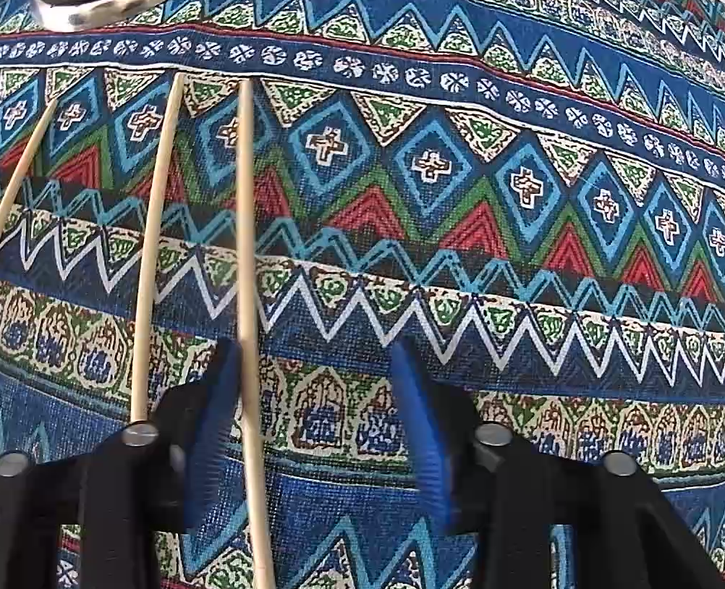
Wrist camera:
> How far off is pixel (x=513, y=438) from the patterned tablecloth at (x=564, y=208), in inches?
My estimate is 4.1 in.
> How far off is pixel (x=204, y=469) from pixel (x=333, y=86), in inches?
My estimate is 5.6 in.
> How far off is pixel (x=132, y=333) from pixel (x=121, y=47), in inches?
My estimate is 5.2 in.
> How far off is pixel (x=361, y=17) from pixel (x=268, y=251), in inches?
My estimate is 4.6 in.
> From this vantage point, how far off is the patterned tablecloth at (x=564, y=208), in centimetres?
Looks like 15.3 cm.
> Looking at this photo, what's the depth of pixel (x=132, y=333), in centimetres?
I'd estimate 12.7 cm.
